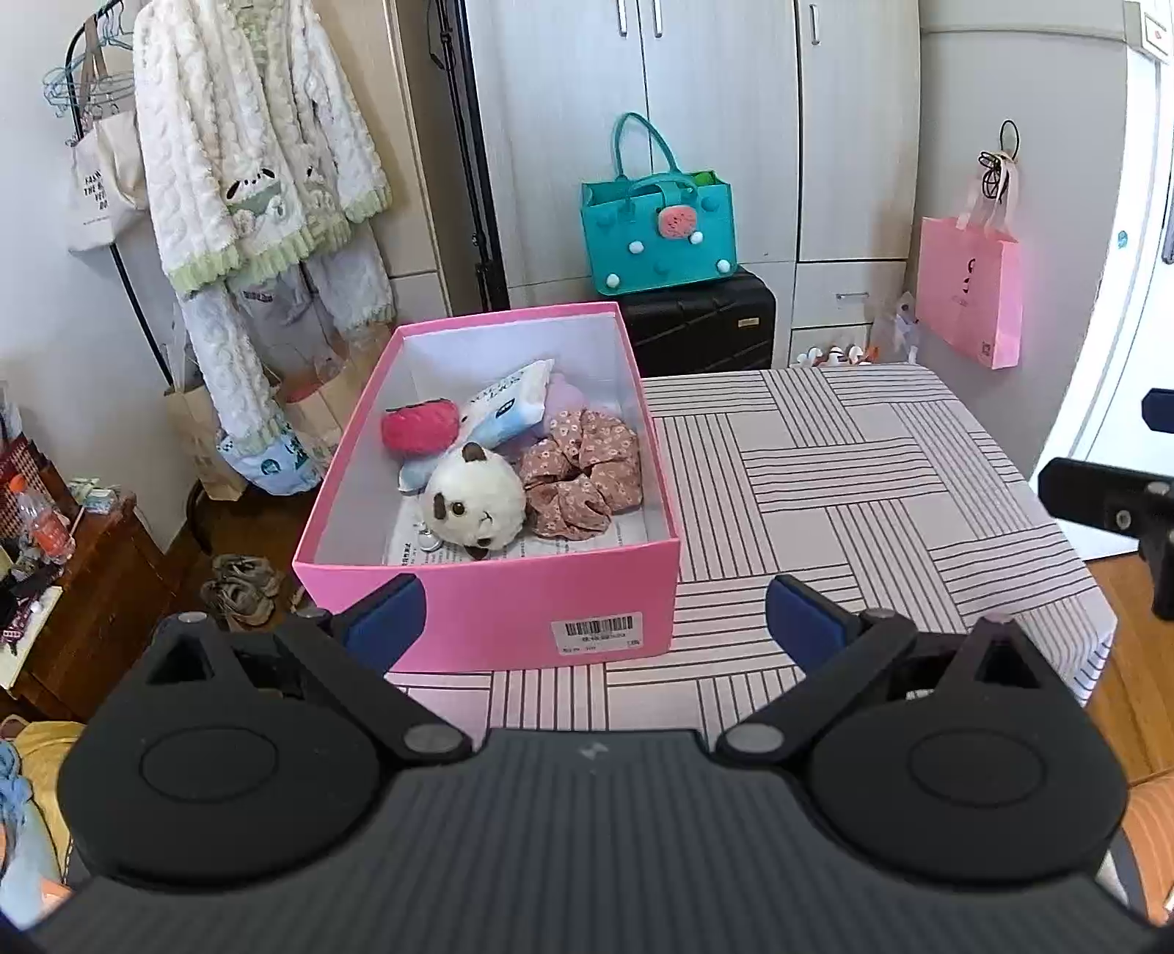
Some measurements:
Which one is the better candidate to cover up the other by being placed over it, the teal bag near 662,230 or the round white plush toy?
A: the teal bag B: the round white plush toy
A
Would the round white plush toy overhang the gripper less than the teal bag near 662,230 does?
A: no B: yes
B
